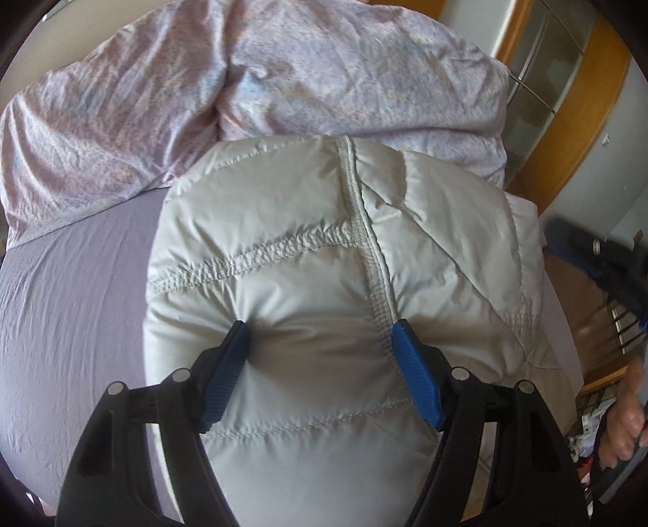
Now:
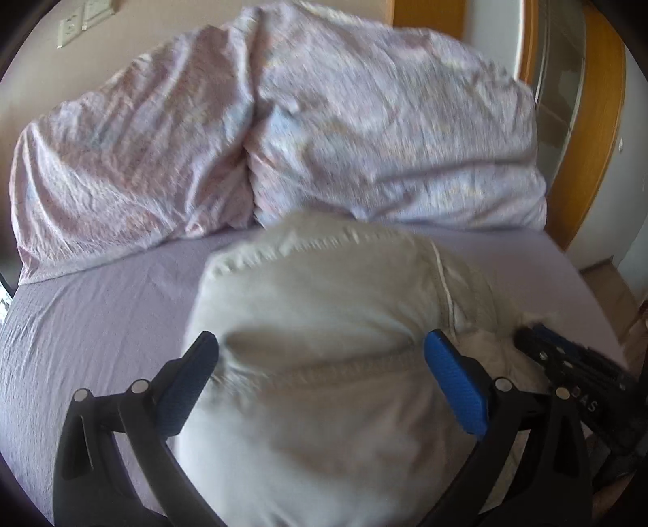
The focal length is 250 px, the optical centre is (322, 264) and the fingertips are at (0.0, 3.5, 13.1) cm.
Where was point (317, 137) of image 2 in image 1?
[279, 100]
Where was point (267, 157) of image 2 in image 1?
[236, 117]
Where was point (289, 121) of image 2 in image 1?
[256, 86]
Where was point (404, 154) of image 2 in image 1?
[357, 117]
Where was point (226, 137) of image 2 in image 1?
[200, 99]
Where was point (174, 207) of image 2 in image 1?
[153, 161]
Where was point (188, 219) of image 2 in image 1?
[165, 171]
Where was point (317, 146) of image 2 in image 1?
[279, 108]
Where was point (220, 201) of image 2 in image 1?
[193, 155]
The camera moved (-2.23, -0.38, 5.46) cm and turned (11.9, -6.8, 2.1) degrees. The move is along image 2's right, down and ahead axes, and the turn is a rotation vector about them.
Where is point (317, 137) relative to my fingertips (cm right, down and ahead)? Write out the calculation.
Match in image 1: (279, 100)
Lens distortion: too large to triangulate
Depth ≈ 27.9 cm
Right of the camera ≈ -0.7 cm
Down from the camera ≈ -15.6 cm
From the fingertips = (right, down, depth) − fingertips = (-0.7, -15.6, 27.9) − (0.0, 3.5, 13.1) = (-0.7, -19.1, 14.8) cm
Between the fingers? no
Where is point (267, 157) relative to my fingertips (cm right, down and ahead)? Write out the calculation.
Match in image 1: (236, 117)
Lens distortion: too large to triangulate
Depth ≈ 29.0 cm
Right of the camera ≈ -7.0 cm
Down from the camera ≈ -13.6 cm
From the fingertips = (right, down, depth) − fingertips = (-7.0, -13.6, 29.0) − (0.0, 3.5, 13.1) = (-7.0, -17.1, 15.9) cm
Between the fingers? no
